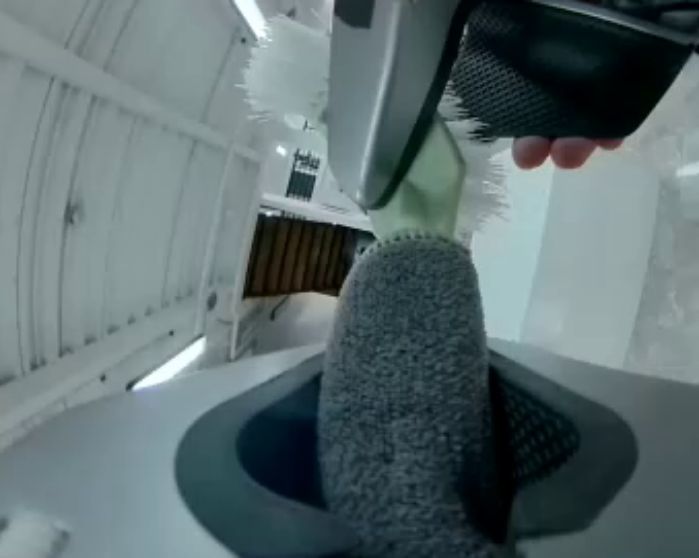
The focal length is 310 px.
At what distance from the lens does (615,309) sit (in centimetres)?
33.0

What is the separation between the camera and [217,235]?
339.9 centimetres

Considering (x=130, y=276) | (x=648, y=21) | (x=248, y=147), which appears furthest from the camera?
(x=248, y=147)

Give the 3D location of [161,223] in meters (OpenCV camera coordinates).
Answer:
(-1.552, -0.380, 2.437)

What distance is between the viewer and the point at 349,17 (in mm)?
77

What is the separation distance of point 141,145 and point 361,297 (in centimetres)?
249.2

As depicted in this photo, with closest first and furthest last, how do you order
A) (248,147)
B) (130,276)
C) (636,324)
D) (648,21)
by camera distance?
(648,21), (636,324), (130,276), (248,147)

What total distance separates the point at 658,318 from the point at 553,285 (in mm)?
144

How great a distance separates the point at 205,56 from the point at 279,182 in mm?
2726

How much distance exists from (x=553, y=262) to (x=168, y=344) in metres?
3.39

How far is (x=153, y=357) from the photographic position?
278.1cm

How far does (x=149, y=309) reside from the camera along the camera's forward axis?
8.607 feet

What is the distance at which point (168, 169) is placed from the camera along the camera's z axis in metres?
2.28

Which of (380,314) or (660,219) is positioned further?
(660,219)

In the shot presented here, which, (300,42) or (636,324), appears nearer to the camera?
(300,42)

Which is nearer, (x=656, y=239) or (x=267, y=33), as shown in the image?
(x=267, y=33)

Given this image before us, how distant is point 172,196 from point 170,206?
0.286 ft

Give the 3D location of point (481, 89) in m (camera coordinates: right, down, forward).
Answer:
(0.055, -0.079, 0.107)

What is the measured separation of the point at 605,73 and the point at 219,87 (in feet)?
10.25

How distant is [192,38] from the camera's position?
1.80 metres

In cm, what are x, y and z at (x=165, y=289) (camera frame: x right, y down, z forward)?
(-167.0, 15.9, 280.3)

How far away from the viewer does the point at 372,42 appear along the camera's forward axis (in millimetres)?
75

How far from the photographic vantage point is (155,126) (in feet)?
6.35
